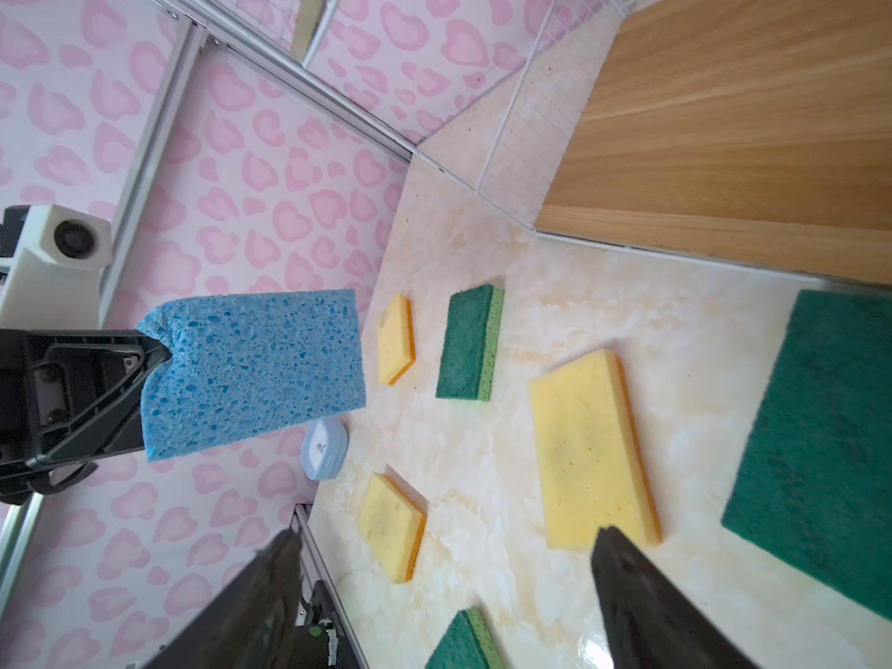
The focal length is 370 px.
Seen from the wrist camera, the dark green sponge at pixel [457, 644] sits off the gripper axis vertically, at 254 millimeters down.
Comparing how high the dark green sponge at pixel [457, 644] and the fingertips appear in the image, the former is lower.
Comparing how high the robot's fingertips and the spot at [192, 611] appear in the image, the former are higher.
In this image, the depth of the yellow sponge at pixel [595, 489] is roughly 239 millimeters.
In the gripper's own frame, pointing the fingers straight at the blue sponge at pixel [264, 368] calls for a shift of 102 millimeters to the left and 25 millimeters down.
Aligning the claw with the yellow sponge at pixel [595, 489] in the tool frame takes 98 millimeters to the right and 101 millimeters down.
